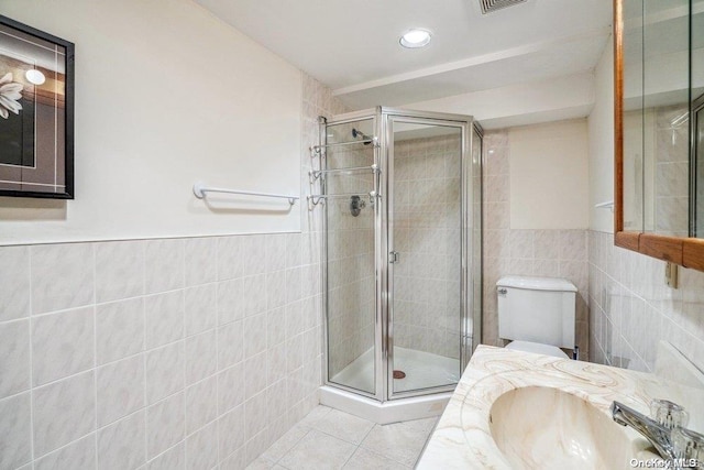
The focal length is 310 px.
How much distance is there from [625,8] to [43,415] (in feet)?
6.91

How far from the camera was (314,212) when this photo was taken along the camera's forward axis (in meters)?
2.17

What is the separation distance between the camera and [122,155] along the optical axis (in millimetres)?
1152

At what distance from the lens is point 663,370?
87 centimetres

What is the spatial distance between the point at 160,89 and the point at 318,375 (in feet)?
6.27

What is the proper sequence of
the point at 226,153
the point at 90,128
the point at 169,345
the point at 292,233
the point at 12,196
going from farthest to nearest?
the point at 292,233, the point at 226,153, the point at 169,345, the point at 90,128, the point at 12,196

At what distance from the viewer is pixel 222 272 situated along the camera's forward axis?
1514 millimetres

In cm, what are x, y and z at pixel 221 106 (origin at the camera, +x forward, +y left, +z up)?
(153, 64, 63)

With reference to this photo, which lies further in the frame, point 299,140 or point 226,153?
point 299,140

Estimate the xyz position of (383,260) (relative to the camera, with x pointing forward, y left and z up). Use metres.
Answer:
(2.06, -0.21, -0.17)

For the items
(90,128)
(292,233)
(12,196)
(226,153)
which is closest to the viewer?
(12,196)

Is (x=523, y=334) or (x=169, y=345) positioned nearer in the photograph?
(x=169, y=345)

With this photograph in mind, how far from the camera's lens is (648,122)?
2.62ft

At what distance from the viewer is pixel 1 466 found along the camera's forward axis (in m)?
0.88

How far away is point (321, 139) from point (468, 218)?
1188 mm

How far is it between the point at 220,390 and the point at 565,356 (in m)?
2.10

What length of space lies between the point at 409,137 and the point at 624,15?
1399mm

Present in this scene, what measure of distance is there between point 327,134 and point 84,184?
151cm

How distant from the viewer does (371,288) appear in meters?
2.15

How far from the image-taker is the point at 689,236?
0.60 m

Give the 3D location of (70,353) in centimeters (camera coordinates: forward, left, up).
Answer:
(102, 91, -38)

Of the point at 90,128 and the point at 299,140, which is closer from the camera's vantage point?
the point at 90,128

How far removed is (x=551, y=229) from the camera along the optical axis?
94.7 inches
